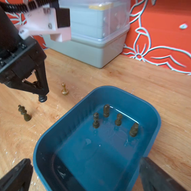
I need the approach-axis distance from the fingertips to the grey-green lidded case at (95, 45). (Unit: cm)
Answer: approx. 40 cm
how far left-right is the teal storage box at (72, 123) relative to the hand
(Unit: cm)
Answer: left: 3 cm
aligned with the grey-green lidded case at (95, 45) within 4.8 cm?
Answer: no
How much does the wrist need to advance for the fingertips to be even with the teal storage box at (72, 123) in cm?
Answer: approx. 16 cm
